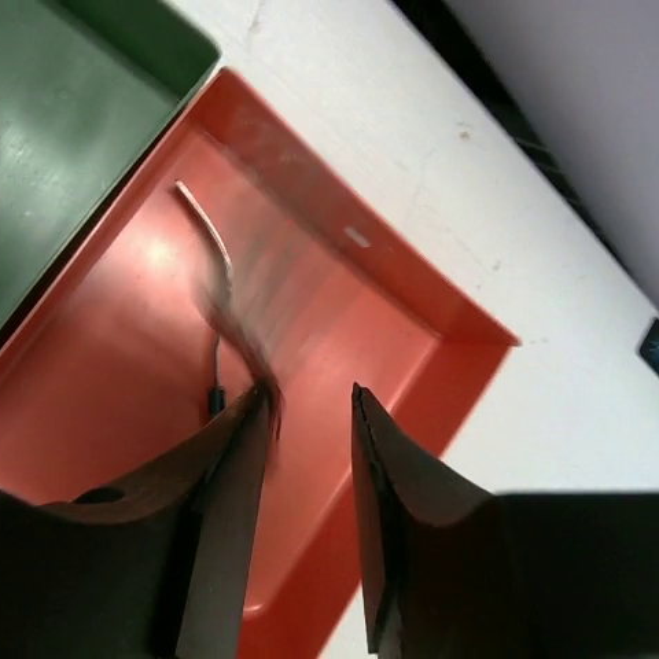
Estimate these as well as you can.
The axial distance from the jaws to the red container seen at (345, 234) is 5 in.
From the fingertips, the distance to the blurred fork seen at (223, 294) comes to 5 in.
The side of the gripper that the red container seen at (345, 234) is on is the right.
